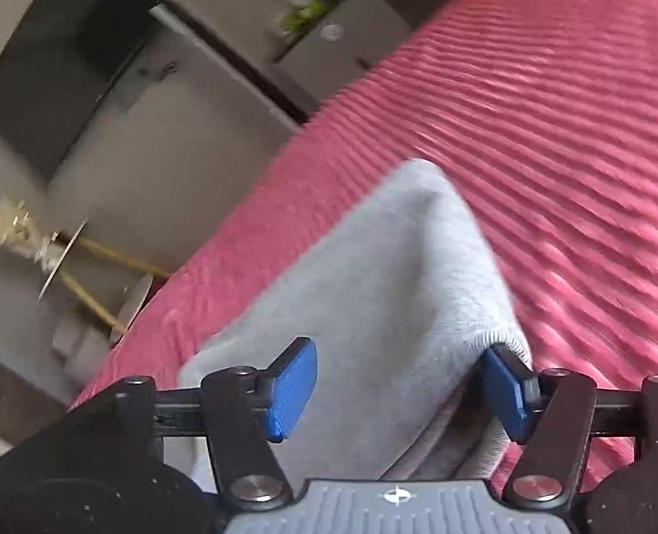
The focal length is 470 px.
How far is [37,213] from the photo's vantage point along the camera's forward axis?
2.04 m

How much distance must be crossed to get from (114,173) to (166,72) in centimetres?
52.4

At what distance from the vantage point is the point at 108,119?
74.53 inches

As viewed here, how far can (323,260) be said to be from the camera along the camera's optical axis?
1.192 feet

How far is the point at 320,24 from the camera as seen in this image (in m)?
1.41

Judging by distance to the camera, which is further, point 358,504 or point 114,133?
point 114,133

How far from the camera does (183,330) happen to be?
0.64 m

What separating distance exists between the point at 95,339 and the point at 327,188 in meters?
2.04

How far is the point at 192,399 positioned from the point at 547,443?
0.222 ft

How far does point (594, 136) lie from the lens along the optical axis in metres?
0.28

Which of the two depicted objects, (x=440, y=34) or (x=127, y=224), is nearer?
(x=440, y=34)

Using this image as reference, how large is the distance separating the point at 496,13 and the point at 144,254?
2.08 m

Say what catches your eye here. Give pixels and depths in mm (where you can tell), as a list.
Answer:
- dark wall screen (67,56): 1660 mm
- pants (404,266)

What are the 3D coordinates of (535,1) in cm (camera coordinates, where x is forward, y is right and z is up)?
(44.5, 22.5, 30.3)

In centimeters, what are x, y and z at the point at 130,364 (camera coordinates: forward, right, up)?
(76.0, -34.4, -16.6)

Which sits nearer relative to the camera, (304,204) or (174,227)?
(304,204)

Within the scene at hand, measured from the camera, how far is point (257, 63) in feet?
5.42

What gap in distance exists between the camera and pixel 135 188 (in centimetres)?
206.4
